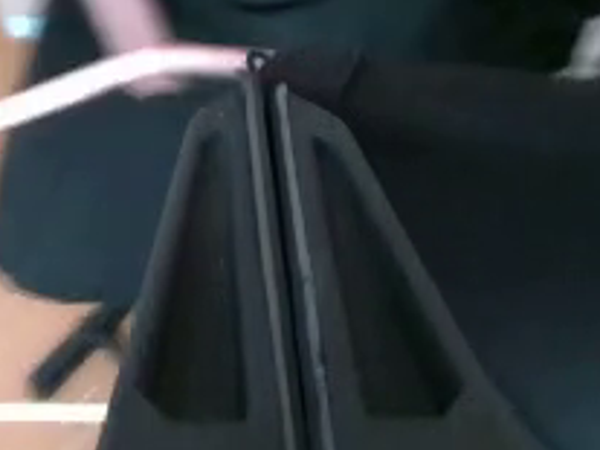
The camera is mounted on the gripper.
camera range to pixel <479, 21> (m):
0.463
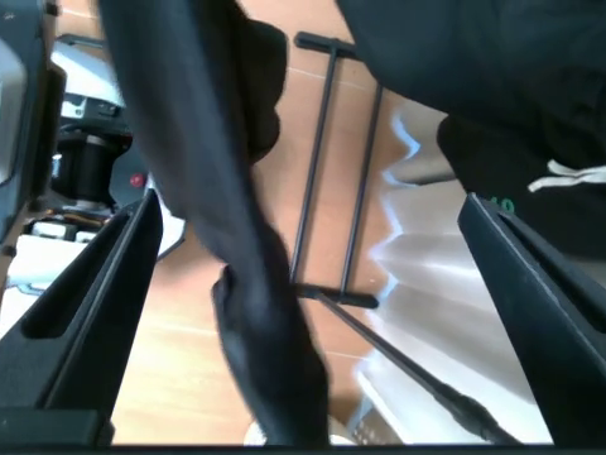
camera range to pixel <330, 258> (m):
1.231
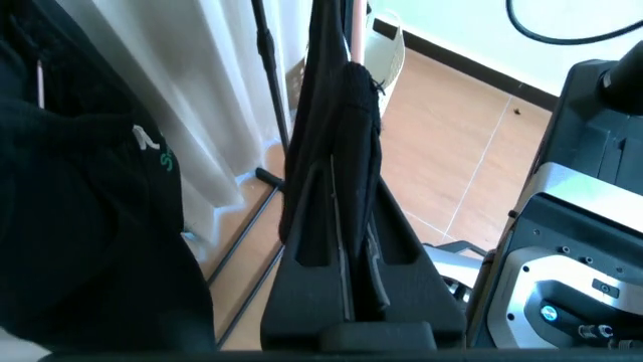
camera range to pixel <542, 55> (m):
1.347
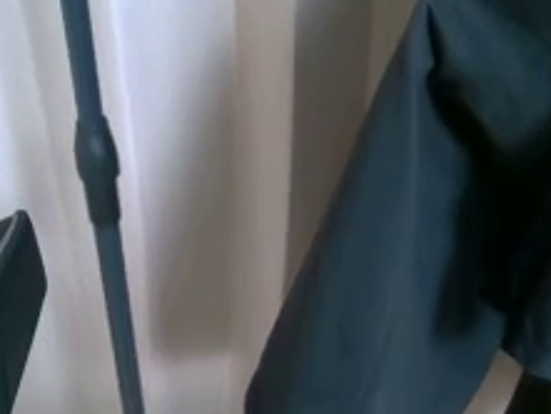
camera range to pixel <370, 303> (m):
0.382
